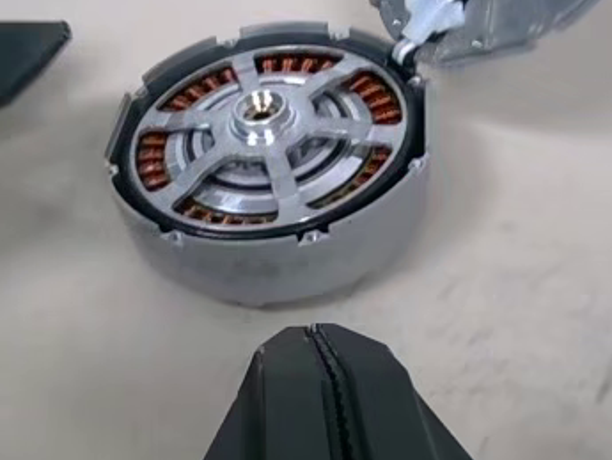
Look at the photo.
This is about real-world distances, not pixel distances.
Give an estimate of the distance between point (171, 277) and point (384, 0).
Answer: About 10.0 cm.
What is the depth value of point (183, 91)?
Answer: About 20.8 cm.
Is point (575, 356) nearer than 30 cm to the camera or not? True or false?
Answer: True.
